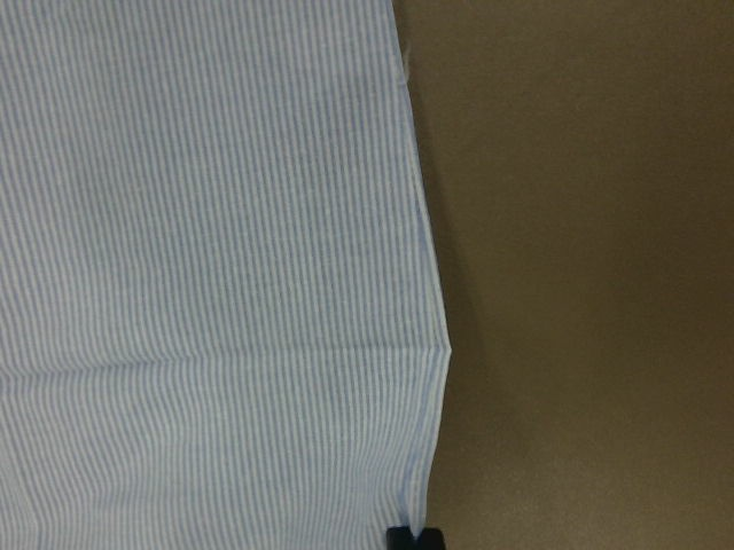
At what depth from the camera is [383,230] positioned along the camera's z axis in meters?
0.172

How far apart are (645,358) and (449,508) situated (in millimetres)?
85

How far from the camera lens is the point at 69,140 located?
0.171 m

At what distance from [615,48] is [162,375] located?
0.180 m

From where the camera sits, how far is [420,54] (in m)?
0.164

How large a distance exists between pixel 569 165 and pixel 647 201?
0.027 meters

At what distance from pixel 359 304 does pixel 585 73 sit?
0.100 m

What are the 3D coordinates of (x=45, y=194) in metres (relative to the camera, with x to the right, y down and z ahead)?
(-0.106, -0.026, 0.174)

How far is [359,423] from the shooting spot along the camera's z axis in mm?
182

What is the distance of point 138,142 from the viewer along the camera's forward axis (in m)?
0.170

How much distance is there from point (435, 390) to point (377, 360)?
0.071 feet

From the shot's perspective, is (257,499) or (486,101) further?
(257,499)

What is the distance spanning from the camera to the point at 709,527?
184 millimetres

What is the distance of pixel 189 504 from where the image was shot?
7.56 inches

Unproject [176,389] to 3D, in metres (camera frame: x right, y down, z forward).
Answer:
(-0.066, 0.040, 0.183)

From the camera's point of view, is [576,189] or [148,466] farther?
[148,466]

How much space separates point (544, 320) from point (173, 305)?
0.404ft

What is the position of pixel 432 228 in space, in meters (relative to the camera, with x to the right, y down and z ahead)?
(0.021, -0.014, 0.172)

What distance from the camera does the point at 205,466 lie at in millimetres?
188

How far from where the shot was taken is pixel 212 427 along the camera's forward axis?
0.184 meters
